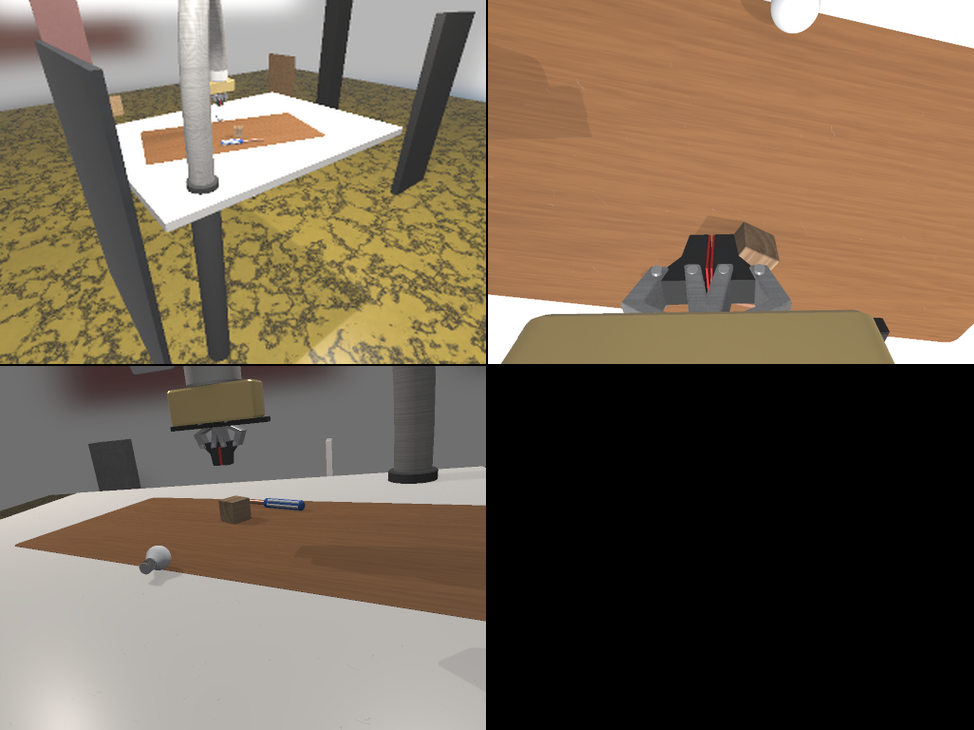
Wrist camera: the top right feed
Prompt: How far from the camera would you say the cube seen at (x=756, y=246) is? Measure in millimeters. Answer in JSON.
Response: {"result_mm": 241}

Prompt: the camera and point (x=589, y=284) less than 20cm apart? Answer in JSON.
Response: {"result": false}

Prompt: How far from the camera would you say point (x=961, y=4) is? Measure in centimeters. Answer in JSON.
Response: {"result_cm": 17.6}

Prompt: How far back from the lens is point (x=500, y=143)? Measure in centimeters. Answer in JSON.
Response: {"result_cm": 22.0}

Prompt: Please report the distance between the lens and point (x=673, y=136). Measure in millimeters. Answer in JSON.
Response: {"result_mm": 219}

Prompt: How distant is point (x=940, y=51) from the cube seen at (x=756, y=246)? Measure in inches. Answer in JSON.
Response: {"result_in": 7.7}

